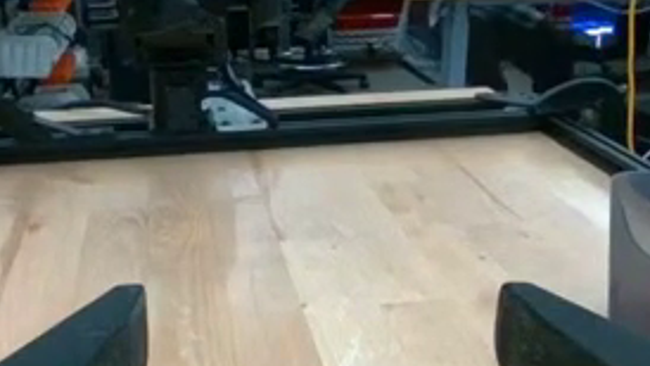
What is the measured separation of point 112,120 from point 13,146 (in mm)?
103

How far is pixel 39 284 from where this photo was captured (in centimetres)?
48.8

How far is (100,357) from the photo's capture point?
80 millimetres

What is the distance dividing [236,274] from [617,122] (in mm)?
517

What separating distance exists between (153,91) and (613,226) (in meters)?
0.437

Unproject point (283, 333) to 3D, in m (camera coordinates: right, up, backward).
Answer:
(-0.025, -0.086, -0.442)

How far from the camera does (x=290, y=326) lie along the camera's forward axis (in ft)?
1.469

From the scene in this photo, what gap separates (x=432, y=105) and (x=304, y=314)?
1.341 ft

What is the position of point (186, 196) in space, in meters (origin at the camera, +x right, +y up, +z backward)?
(-0.116, -0.011, -0.629)

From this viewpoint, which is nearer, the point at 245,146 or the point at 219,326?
the point at 219,326

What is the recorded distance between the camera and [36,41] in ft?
9.638

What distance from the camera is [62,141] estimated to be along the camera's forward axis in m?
0.698

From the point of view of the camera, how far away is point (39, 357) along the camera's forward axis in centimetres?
7.8

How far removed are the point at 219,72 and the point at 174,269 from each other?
0.297 meters

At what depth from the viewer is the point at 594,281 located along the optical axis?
50.8 centimetres

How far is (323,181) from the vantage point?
2.168ft

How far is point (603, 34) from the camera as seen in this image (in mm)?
3270

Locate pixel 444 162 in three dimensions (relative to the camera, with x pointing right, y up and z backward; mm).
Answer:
(105, 18, -707)

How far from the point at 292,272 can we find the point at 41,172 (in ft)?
0.963
